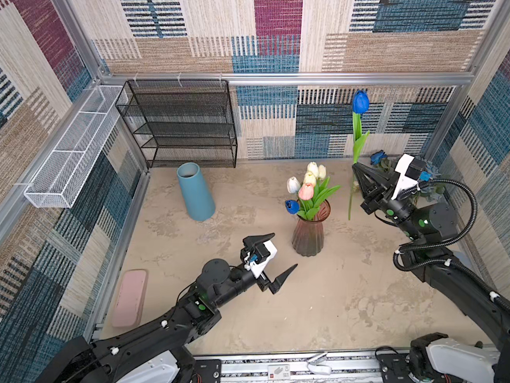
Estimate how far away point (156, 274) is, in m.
0.925
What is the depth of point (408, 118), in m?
1.148
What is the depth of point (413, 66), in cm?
97.8
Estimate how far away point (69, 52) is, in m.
0.832
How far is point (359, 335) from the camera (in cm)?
81.2
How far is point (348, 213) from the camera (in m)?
0.739
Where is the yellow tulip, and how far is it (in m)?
(309, 178), 0.747 m
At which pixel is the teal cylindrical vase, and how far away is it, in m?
(198, 201), 0.974 m
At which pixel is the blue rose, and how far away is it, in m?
(377, 156), 1.195 m
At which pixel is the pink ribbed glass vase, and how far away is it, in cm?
(308, 236), 96.7 cm
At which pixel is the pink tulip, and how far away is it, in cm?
(306, 191), 73.3 cm
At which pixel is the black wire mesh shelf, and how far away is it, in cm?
(173, 123), 112.9 cm
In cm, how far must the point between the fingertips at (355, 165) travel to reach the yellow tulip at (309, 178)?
12.6
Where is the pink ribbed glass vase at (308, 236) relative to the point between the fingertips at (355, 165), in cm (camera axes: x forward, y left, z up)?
29.8, 7.2, -20.9
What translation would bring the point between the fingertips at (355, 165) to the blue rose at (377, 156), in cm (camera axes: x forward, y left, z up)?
52.6, -23.3, 8.0
